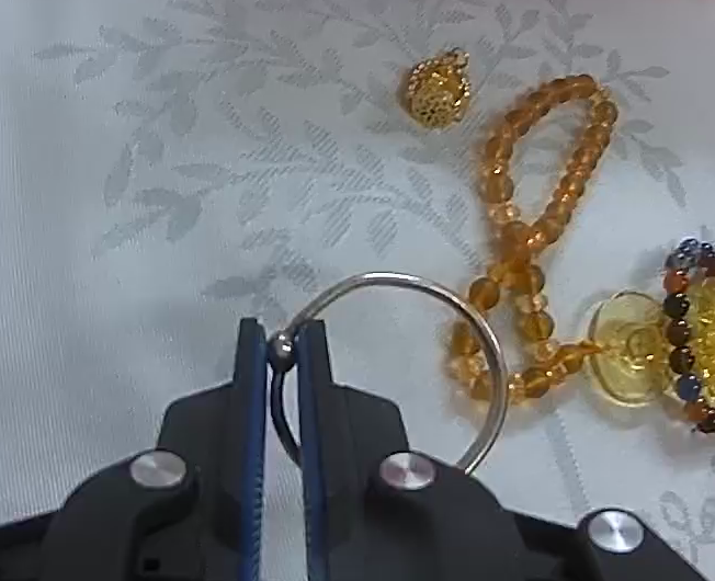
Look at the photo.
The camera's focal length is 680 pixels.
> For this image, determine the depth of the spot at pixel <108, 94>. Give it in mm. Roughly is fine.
about 159 mm
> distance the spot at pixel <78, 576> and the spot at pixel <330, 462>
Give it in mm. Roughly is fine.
about 36 mm
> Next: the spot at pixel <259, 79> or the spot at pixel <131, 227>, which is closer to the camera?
the spot at pixel <131, 227>
